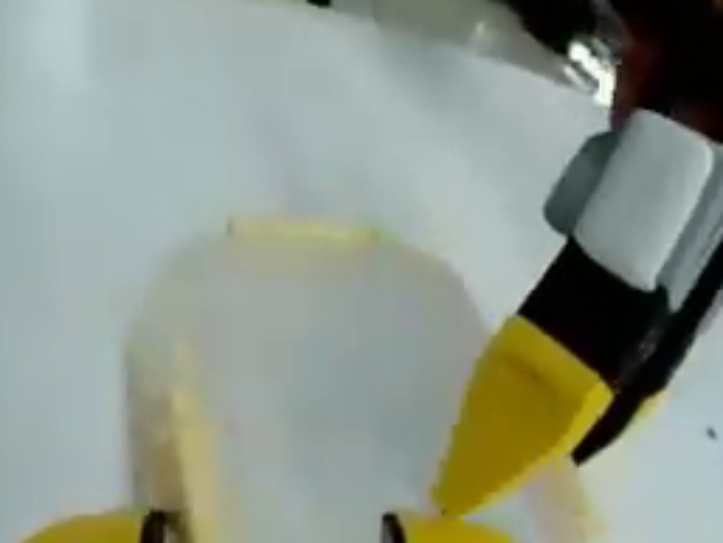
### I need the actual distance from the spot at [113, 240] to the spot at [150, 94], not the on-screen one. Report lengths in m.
~0.131 metres

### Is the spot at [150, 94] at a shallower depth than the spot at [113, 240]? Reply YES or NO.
NO

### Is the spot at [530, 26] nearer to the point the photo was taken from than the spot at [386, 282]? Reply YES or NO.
NO

